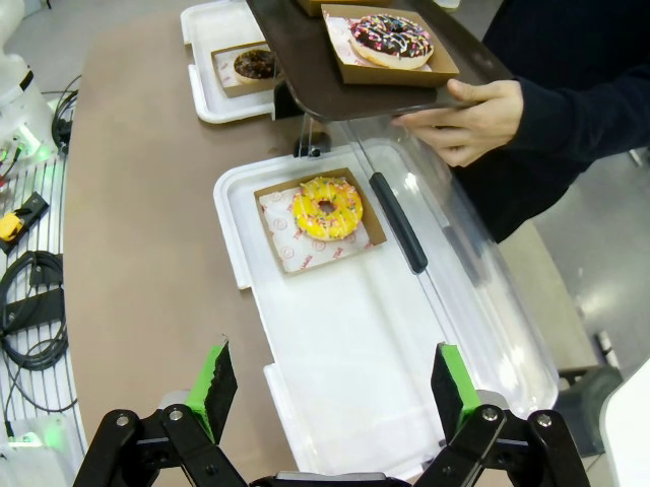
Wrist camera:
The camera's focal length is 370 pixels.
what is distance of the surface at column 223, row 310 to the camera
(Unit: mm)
Approximately 447 millimetres

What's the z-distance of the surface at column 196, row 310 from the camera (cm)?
Approximately 44.3 centimetres

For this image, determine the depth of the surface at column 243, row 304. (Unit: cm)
Approximately 45.4 centimetres

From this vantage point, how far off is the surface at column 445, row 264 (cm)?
Approximately 30.0 centimetres

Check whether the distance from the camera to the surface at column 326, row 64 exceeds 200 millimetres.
Yes

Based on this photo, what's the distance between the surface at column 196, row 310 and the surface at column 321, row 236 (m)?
Approximately 0.187 metres

